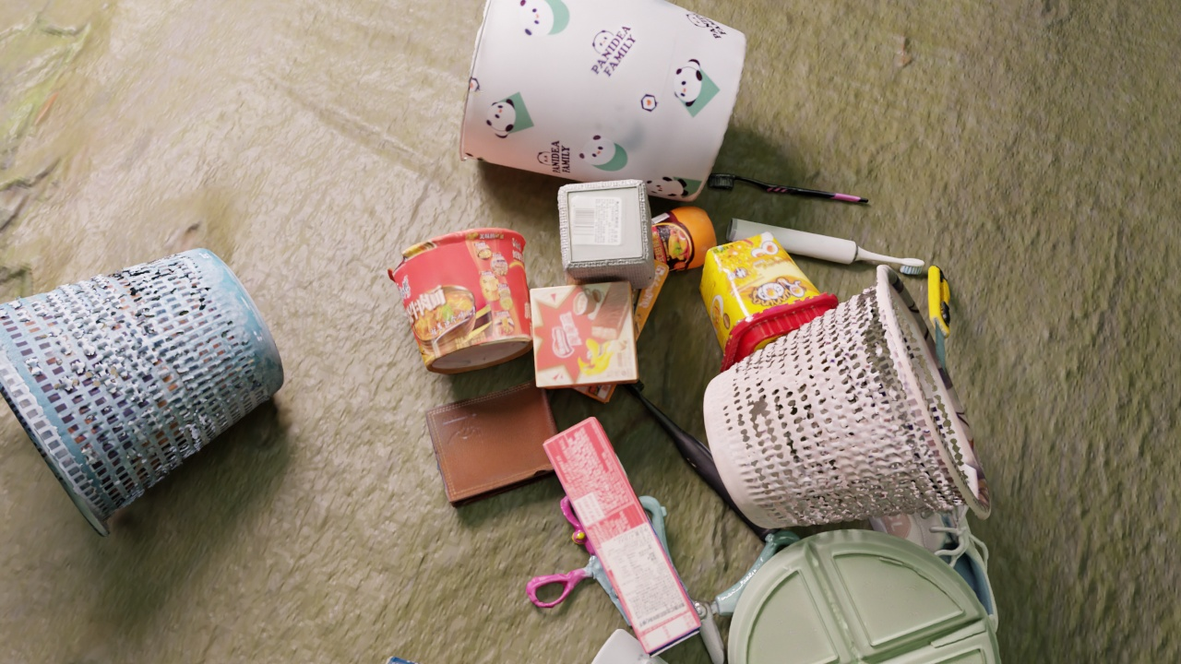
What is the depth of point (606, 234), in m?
0.75
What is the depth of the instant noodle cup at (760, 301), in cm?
86.5
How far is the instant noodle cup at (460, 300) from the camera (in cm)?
82.7
